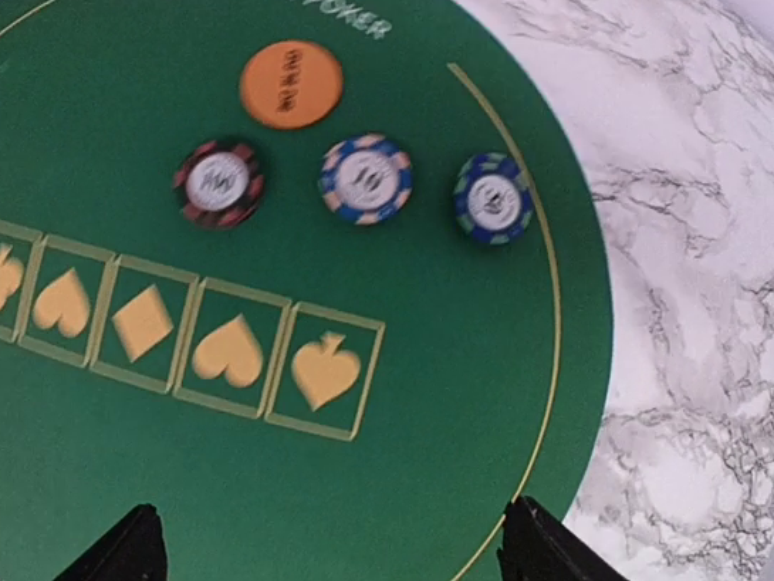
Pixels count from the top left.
[request] Would someone who claims the green felt lies right of the image centre be mistaken? Return JSON.
[reply] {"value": "yes"}
[request] Counting pixel columns from the left edge, does the red-and-black striped round poker chip at pixel [220, 181] come before the middle column? Return JSON.
[reply] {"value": "yes"}
[request] Would the green felt have to move rightward in the image to sit directly above or below the red-and-black striped round poker chip at pixel [220, 181]? Return JSON.
[reply] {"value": "yes"}
